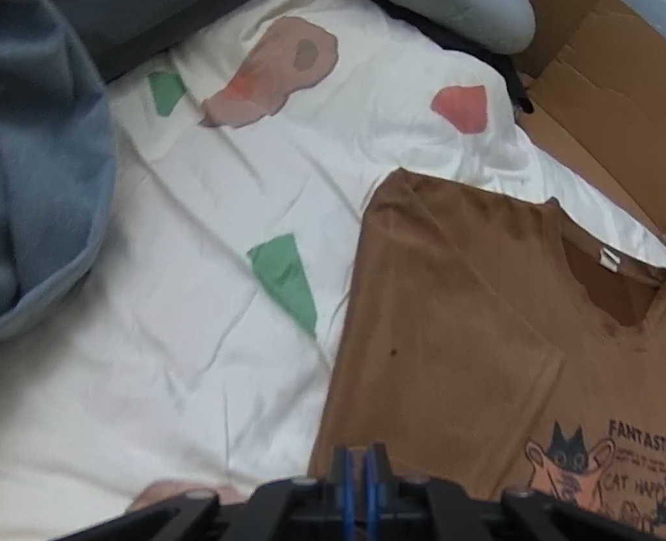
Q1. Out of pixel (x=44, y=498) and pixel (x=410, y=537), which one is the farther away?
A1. Pixel (x=44, y=498)

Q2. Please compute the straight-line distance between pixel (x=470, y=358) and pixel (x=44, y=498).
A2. About 11.5 inches

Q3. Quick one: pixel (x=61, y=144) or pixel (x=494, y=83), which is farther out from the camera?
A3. Pixel (x=494, y=83)

